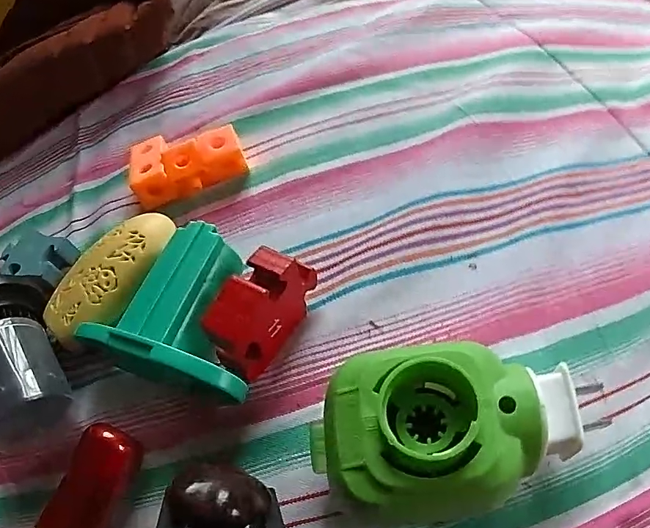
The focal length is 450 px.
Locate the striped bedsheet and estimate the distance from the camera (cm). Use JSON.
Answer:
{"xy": [522, 235], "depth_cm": 18.5}

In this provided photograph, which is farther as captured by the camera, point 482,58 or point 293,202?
point 482,58

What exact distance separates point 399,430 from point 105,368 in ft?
0.432

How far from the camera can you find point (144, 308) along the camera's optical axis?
15.1cm

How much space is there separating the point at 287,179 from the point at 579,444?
0.567ft

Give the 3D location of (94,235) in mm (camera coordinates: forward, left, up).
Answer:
(228, 125, 21)

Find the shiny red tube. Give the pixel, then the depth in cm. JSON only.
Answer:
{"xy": [81, 515], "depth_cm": 11.9}

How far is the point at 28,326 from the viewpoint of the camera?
0.159 meters

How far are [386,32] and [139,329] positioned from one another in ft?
0.876

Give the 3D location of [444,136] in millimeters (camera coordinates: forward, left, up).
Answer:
(225, -64, 69)

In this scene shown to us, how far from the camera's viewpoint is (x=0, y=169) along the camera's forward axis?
304mm

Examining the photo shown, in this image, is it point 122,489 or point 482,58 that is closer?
point 122,489

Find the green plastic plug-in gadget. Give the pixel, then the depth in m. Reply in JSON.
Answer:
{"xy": [427, 433], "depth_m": 0.116}

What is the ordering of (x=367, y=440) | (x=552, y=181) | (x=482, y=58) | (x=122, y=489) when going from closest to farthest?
(x=367, y=440), (x=122, y=489), (x=552, y=181), (x=482, y=58)

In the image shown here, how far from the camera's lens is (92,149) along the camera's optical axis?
27.8 centimetres

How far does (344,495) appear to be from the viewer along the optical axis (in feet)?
0.359

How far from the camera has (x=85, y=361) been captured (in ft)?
0.592

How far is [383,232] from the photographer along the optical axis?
0.638 ft

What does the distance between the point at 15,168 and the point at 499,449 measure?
1.215 feet

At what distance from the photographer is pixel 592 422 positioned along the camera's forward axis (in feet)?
0.441
